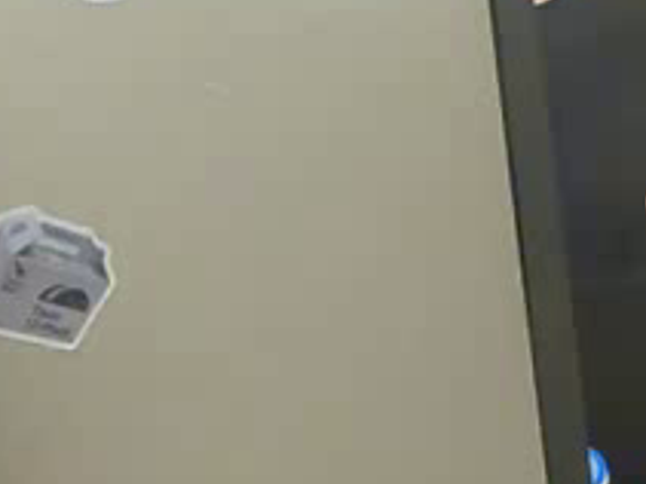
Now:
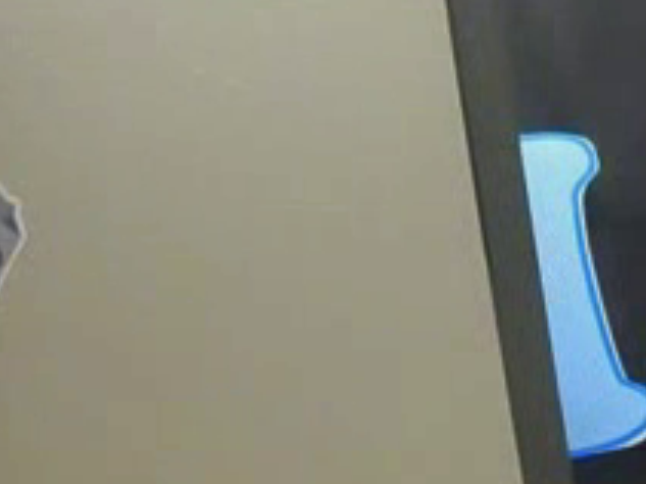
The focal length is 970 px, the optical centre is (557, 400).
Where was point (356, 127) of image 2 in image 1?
[424, 194]
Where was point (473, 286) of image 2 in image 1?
[519, 344]
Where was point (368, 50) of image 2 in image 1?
[437, 125]
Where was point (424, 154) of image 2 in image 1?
[481, 211]
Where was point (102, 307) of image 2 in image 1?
[180, 349]
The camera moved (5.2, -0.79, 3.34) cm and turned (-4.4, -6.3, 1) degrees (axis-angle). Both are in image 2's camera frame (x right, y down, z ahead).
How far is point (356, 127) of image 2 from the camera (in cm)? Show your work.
In image 1: (424, 194)
Lens distortion: too large to triangulate
Depth ≈ 29.3 cm
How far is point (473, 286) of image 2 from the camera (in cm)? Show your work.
In image 1: (519, 344)
Lens distortion: too large to triangulate
Depth ≈ 31.4 cm
